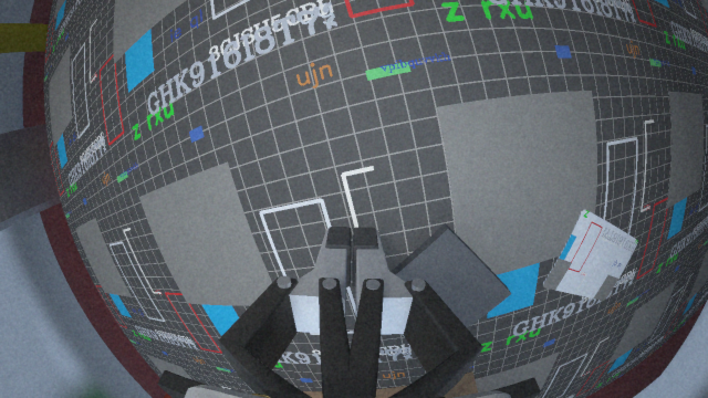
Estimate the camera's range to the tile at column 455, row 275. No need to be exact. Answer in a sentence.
From where the picture was taken, the tile at column 455, row 275 is about 116 mm away.
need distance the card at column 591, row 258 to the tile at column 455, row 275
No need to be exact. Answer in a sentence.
Taking depth into account, the card at column 591, row 258 and the tile at column 455, row 275 are 103 mm apart.
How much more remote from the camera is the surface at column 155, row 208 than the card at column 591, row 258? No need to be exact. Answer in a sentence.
From the viewpoint, the surface at column 155, row 208 is farther than the card at column 591, row 258 by approximately 29 mm.
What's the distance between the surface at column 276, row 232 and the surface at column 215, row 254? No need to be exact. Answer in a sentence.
The surface at column 215, row 254 lies at a distance from the surface at column 276, row 232 of about 51 mm.
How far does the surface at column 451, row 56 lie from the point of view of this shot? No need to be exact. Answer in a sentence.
Relative to the camera, the surface at column 451, row 56 sits at a depth of 93 mm.
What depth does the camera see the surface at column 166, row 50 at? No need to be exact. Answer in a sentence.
The z-distance from the camera to the surface at column 166, row 50 is 105 mm.
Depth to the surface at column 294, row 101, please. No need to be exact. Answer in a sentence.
From where the picture was taken, the surface at column 294, row 101 is about 108 mm away.
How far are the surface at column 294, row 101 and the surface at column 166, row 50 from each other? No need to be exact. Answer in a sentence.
The distance of the surface at column 294, row 101 from the surface at column 166, row 50 is about 98 mm.
